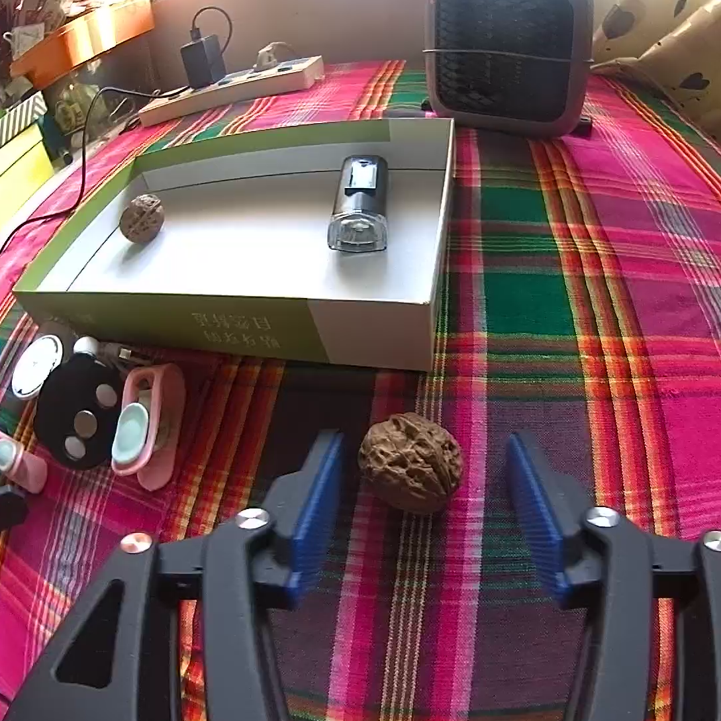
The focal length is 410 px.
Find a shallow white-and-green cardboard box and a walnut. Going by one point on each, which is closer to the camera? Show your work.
Shallow white-and-green cardboard box: pixel (239, 271), depth ~ 18.4 cm
Walnut: pixel (408, 459), depth ~ 10.3 cm
Compare the depths: 10.3 < 18.4
Closer: walnut
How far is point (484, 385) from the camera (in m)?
0.141
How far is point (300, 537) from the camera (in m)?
0.071
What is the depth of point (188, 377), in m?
0.149
